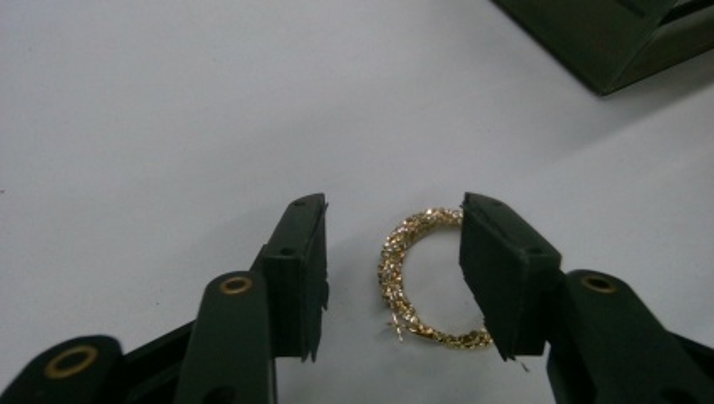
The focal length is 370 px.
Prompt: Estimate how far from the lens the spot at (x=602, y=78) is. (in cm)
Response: 15.1

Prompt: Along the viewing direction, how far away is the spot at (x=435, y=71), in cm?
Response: 16.8

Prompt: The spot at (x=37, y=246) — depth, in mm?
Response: 128

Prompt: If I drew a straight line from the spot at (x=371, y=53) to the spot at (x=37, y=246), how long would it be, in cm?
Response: 15.5

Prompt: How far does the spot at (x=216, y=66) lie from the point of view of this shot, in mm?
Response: 171

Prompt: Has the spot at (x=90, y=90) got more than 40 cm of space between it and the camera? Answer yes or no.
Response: No

